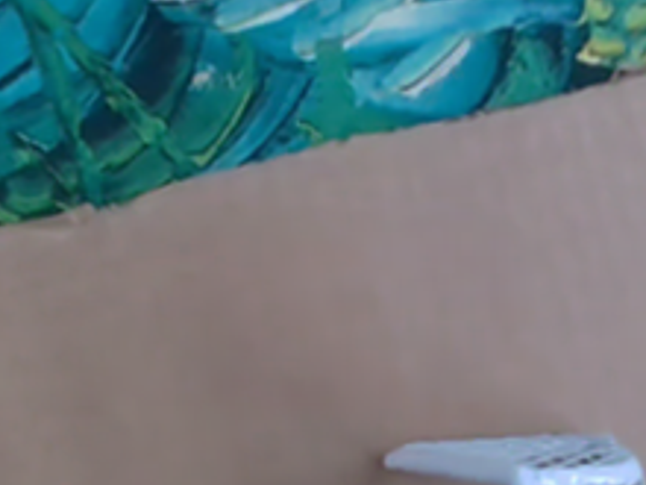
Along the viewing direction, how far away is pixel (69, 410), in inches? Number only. 10.6
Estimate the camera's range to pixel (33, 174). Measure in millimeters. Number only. 275
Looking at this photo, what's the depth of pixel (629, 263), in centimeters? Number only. 32.1
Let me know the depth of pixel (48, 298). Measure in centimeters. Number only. 27.1
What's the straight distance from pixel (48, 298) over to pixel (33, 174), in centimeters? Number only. 2.6
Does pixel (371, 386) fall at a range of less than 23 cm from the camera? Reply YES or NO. NO
